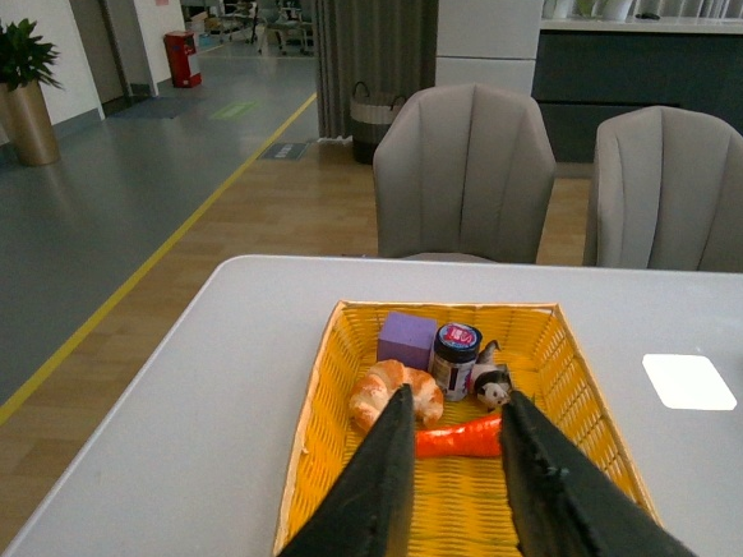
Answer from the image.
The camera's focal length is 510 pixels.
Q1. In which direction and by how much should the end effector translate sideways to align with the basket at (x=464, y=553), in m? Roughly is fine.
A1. 0.04 meters right

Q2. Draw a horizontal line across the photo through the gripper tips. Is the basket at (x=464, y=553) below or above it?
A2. below

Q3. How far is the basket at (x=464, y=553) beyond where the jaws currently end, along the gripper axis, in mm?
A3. 180 millimeters

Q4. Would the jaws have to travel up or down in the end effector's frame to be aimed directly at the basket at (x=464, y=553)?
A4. down

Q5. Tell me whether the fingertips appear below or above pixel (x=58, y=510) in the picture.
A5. above

